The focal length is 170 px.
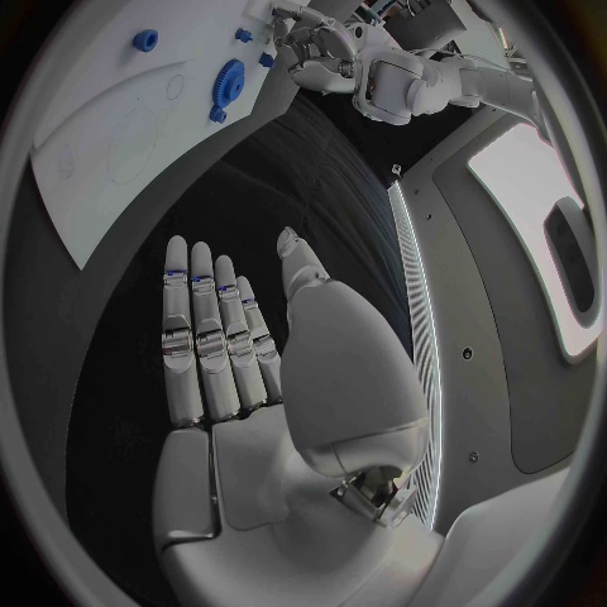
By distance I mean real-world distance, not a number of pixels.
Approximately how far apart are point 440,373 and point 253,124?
162.8 centimetres

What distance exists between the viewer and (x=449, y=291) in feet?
3.823

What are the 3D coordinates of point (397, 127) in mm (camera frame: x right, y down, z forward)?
(1554, -2202, 1861)

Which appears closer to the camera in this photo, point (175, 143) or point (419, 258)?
point (175, 143)

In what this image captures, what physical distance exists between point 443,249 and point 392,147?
5.936 ft

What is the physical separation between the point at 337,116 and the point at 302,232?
2.386 metres

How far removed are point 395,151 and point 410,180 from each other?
0.472 meters

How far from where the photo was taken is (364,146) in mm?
2229

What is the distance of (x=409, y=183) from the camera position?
2176 mm

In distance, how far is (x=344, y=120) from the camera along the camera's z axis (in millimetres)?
2018

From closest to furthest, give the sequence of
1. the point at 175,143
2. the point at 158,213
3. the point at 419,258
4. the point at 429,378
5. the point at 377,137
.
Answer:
the point at 175,143, the point at 158,213, the point at 429,378, the point at 419,258, the point at 377,137

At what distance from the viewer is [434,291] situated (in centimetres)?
130.5

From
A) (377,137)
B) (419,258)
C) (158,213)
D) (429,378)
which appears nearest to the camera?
(158,213)

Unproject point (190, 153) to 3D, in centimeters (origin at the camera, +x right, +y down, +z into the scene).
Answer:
(-17.3, -19.2, 20.3)

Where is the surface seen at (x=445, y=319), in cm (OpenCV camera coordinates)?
(124.4, 11.1, 112.4)

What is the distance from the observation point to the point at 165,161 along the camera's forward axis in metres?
0.146

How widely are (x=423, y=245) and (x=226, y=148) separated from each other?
6.705ft

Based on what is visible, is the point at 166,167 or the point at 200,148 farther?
the point at 200,148

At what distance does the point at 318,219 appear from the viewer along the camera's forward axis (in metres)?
0.939

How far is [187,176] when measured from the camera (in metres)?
0.234

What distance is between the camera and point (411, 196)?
6.677 ft

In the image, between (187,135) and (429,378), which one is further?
(429,378)

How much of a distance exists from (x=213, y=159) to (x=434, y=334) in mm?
1660
